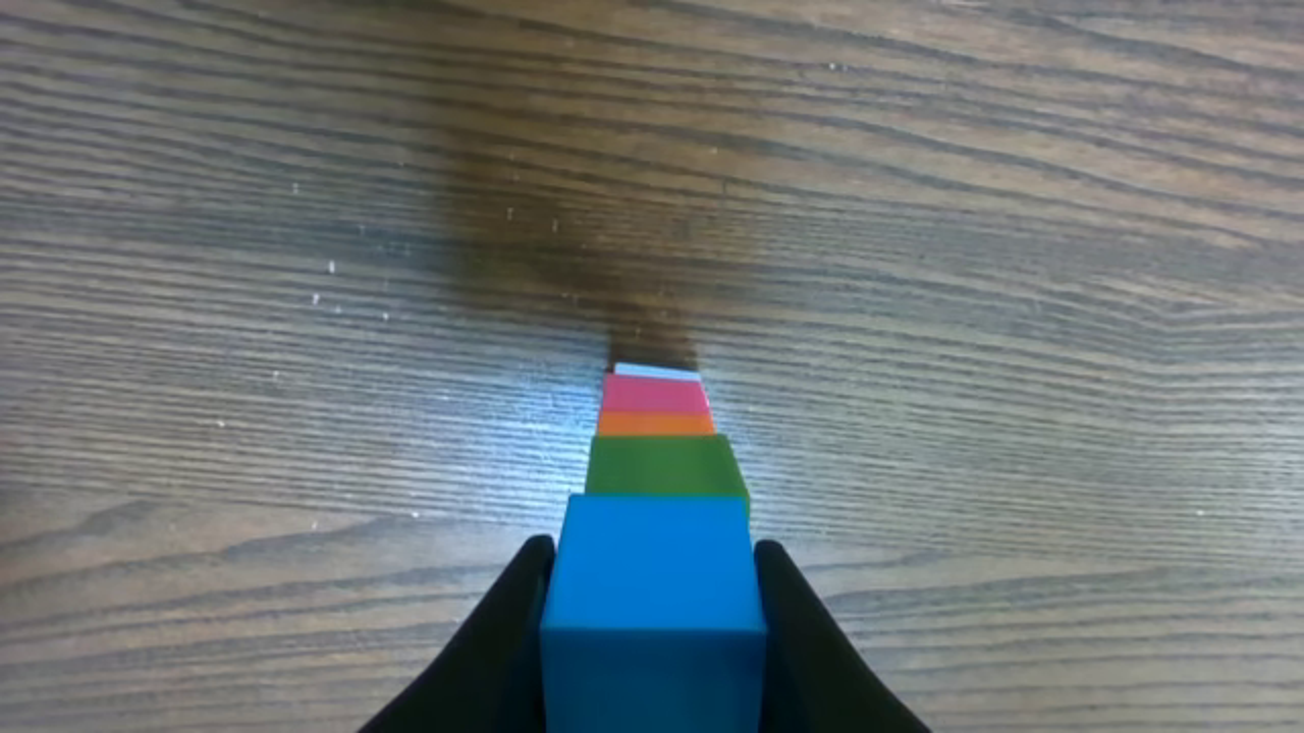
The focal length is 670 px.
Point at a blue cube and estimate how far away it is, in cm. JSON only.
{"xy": [655, 619], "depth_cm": 7.7}
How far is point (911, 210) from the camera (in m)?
0.194
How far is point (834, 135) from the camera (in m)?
0.188
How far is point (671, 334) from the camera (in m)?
0.201
